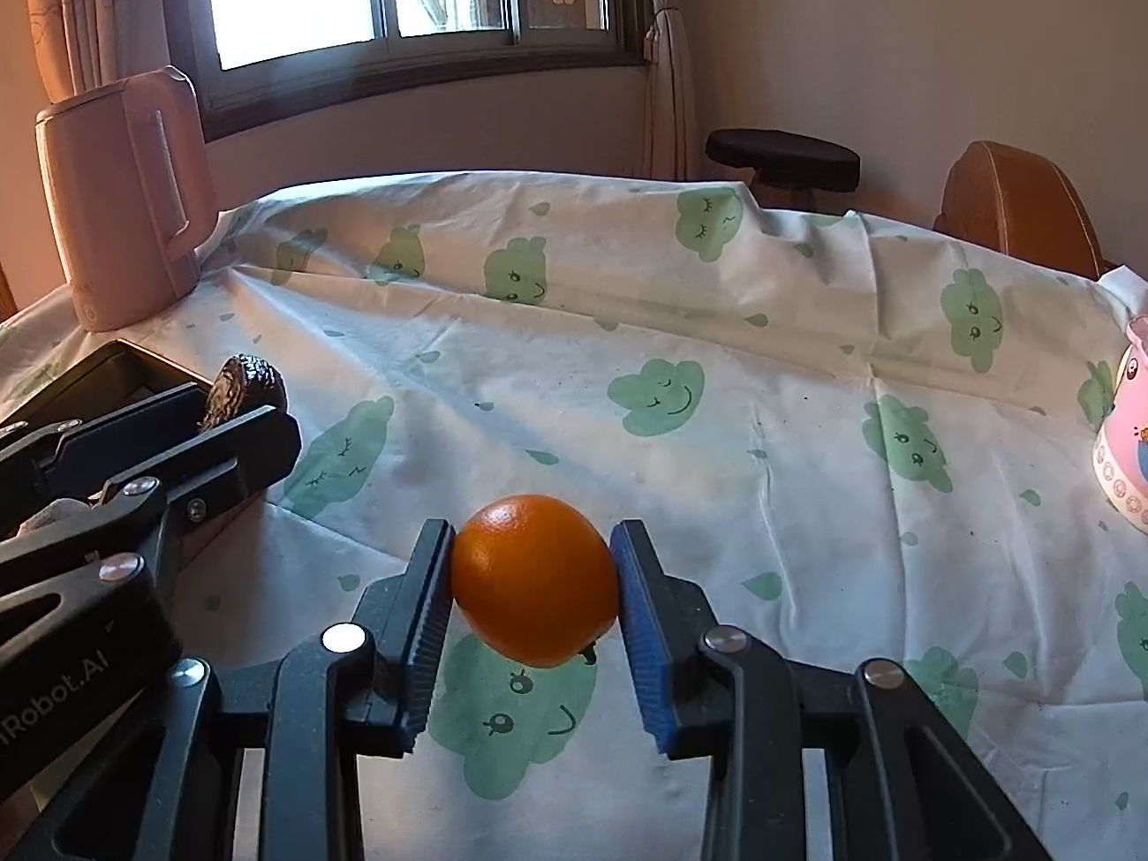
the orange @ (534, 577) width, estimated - 3.3 cm.
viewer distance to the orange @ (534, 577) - 10.2 cm.
